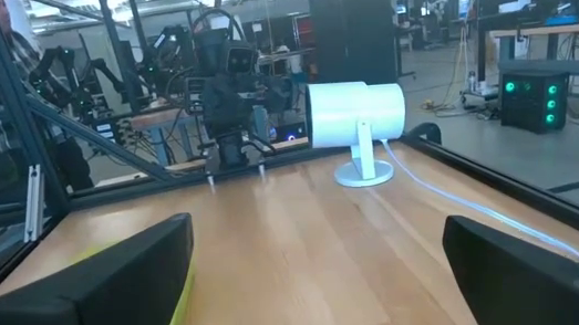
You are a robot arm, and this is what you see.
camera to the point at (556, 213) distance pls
41.1 centimetres.

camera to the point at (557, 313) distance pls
6.6 centimetres.

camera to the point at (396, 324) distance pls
29.9 centimetres.

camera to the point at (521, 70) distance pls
305.9 centimetres.

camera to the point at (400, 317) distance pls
30.6 centimetres.

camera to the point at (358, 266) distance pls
38.2 centimetres.

